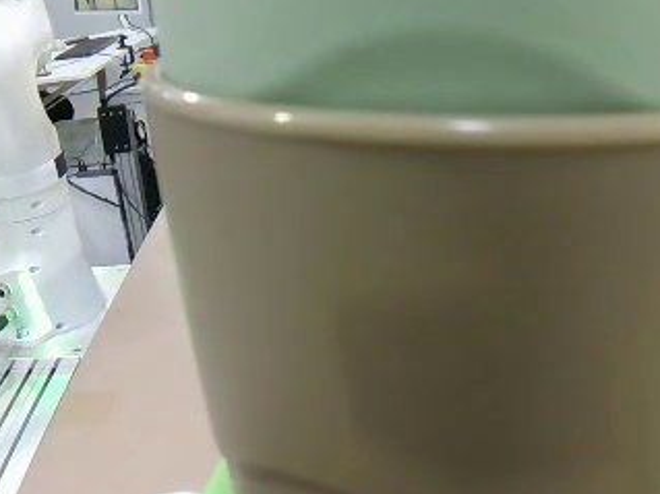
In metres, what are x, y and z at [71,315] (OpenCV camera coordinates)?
(-0.316, 0.085, 0.863)

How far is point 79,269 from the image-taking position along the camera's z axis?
0.873 metres

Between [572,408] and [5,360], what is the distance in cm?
87.4

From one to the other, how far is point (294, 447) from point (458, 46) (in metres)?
0.047

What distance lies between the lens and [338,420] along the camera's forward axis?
74 mm

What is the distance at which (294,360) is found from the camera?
7.3cm

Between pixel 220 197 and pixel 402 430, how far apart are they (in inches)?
1.14

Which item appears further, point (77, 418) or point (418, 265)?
point (77, 418)

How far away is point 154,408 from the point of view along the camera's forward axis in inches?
19.31

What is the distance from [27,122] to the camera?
78.3cm

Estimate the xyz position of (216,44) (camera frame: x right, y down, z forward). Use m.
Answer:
(-0.011, -0.019, 0.066)

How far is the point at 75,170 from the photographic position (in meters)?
2.503

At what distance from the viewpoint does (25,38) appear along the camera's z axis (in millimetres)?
750

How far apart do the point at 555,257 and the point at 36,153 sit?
2.721 ft

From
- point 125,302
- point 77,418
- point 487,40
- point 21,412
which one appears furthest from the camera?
point 21,412

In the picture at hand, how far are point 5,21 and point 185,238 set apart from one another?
2.539 ft

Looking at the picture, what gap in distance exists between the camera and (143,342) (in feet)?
1.876

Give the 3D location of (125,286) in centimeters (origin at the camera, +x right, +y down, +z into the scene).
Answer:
(-19.0, 3.7, 66.6)

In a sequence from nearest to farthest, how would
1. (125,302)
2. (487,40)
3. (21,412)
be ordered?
(487,40), (125,302), (21,412)

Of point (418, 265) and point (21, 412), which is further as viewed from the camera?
point (21, 412)

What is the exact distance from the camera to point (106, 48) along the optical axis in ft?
9.148

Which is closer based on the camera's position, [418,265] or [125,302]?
[418,265]

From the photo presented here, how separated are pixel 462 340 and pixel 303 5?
0.033 metres
